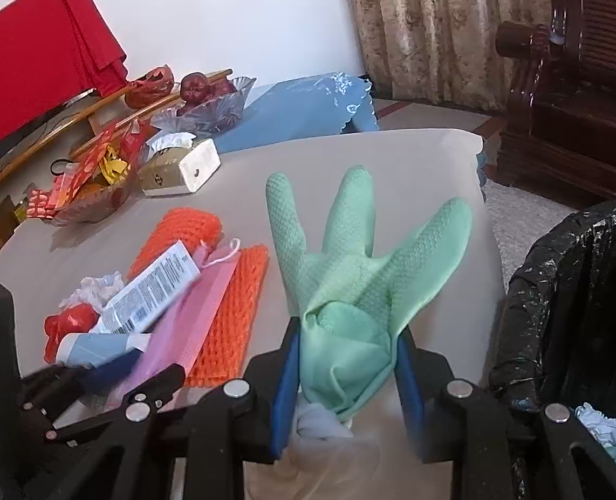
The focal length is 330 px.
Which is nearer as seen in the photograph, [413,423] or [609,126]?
[413,423]

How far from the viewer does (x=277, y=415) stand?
74mm

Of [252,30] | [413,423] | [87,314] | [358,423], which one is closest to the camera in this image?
[413,423]

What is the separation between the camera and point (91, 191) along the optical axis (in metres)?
0.475

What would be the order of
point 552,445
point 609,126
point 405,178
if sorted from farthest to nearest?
1. point 609,126
2. point 405,178
3. point 552,445

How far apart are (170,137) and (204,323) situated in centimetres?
36.9

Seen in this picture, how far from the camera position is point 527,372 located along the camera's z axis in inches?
4.99

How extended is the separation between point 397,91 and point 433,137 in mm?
2011

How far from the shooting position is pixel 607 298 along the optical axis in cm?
20.1

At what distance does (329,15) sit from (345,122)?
5.764 feet

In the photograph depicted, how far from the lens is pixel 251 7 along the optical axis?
1640mm

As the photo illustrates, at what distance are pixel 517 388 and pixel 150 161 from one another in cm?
54.5

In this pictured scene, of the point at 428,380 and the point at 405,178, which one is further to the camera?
the point at 405,178

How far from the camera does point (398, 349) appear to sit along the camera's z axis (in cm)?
10.0

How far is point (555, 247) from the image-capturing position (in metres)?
0.178

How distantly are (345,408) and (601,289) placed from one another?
0.255 m

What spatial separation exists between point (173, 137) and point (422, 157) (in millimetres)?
378

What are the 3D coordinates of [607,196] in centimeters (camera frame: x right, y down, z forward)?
(95.7, -17.6, 72.8)

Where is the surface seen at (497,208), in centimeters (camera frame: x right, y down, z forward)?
(65.1, -14.4, 100.3)

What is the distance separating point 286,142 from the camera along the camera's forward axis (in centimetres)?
52.3

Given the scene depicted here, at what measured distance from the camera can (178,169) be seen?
448 millimetres

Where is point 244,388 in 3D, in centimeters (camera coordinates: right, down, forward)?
(-1.7, 3.5, 7.9)

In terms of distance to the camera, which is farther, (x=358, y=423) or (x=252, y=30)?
(x=252, y=30)
